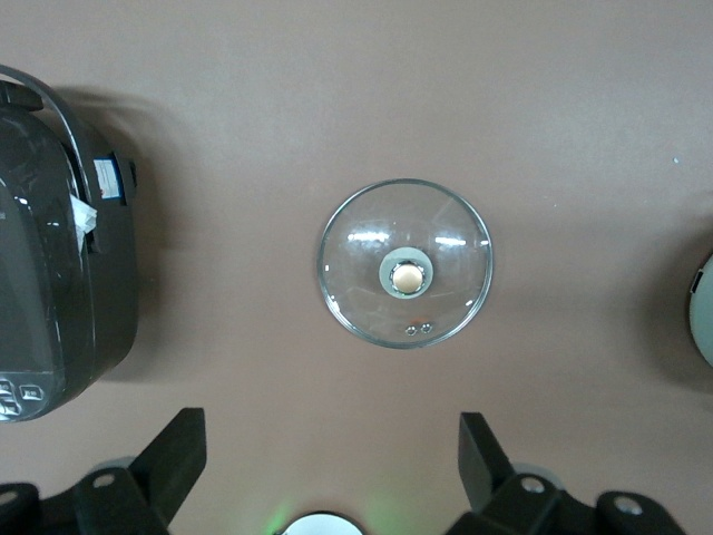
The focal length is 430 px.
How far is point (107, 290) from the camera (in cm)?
50.1
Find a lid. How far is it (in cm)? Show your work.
Location: (404, 262)
Edge pixels: (324, 236), (487, 291)
Apparent size = √((487 - 324)² + (291 - 236)²) = 172 px
Physical size ≈ 24.0 cm
Distance from the camera = focal length × physical size / apparent size = 430 × 24.0 / 172 = 60.0 cm
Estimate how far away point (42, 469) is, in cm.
69.9
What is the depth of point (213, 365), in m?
0.65
